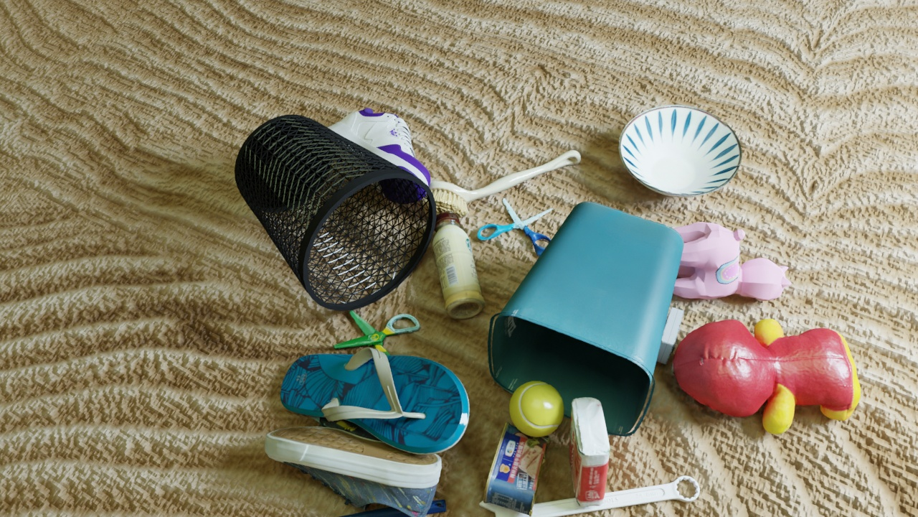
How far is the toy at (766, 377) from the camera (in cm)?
81.7
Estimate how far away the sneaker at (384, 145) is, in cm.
106.0
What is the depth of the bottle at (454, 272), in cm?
95.8
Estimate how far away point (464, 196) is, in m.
1.01
